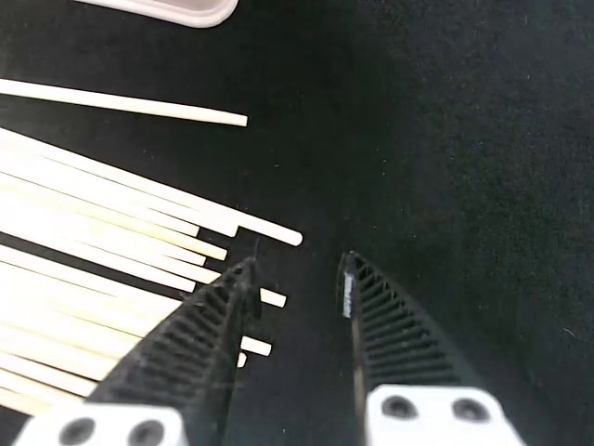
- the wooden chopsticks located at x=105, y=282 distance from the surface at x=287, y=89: 11cm
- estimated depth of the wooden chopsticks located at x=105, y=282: 17cm
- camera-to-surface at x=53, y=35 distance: 18cm
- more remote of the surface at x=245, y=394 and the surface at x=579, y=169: the surface at x=579, y=169
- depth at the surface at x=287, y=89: 19cm
